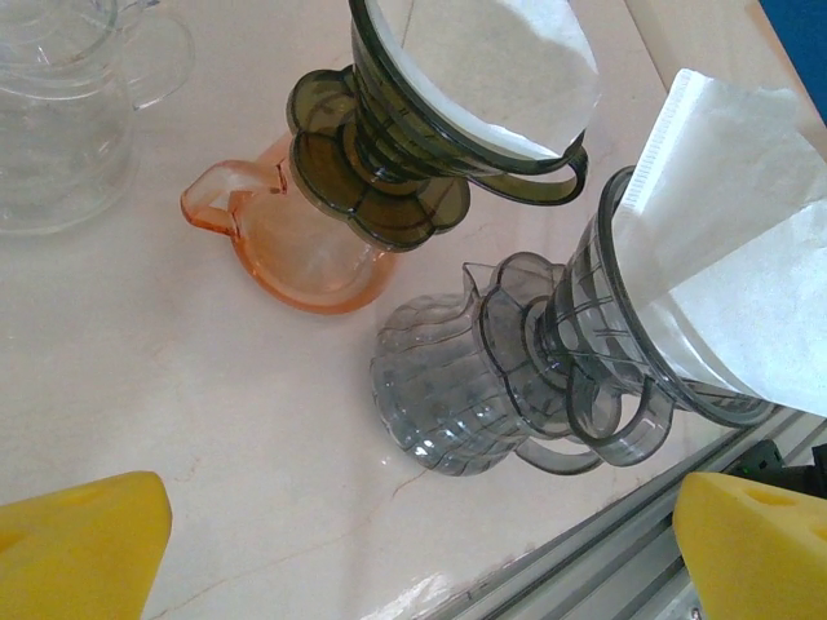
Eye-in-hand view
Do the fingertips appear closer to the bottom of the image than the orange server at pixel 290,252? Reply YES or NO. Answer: YES
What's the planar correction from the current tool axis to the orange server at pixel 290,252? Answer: 7.2 cm left; 2.2 cm down
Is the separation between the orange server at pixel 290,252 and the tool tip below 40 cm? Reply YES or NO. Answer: YES
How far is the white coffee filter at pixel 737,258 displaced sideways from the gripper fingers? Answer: 9.9 cm right
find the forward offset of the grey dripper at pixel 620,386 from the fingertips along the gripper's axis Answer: 8.8 cm
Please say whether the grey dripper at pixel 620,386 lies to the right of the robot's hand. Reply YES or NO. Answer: YES
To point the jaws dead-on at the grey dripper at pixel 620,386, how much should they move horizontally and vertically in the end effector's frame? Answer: 7.5 cm right; 3.5 cm down
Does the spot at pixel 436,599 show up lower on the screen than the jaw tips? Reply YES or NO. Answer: YES
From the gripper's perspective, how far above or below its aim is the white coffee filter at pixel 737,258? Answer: 1.8 cm up
